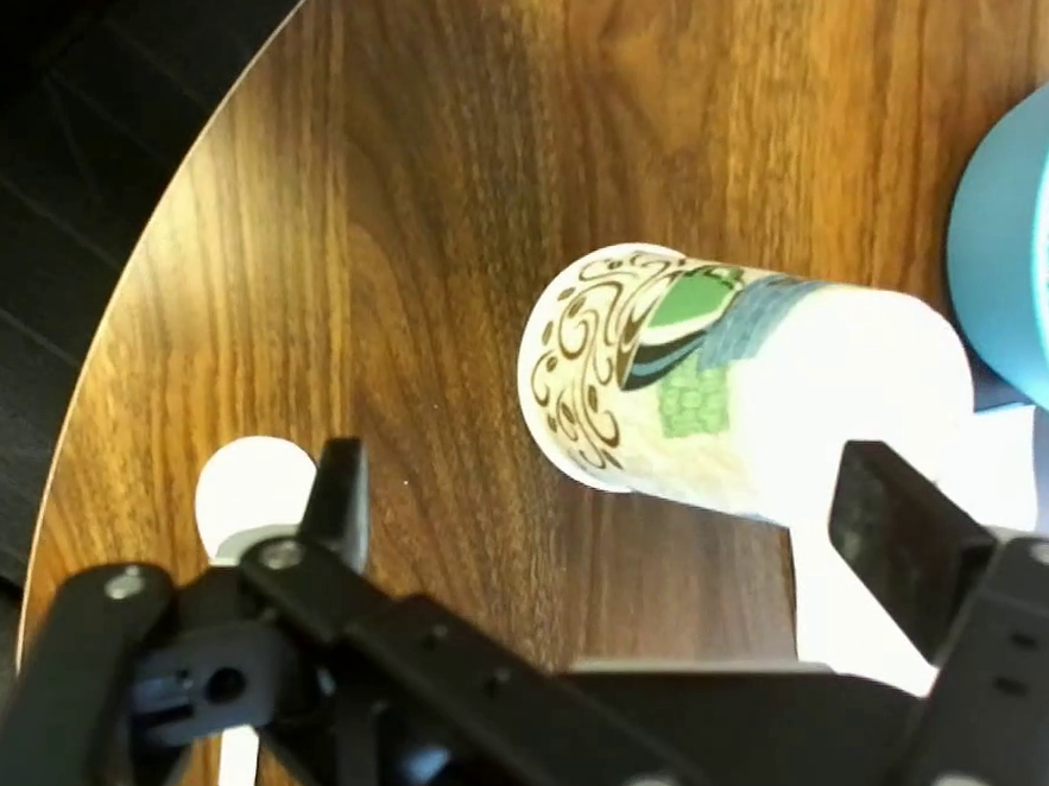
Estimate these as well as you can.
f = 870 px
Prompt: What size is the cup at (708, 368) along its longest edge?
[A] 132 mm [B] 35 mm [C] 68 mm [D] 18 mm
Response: A

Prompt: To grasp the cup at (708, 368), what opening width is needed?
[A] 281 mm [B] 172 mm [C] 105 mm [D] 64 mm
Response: D

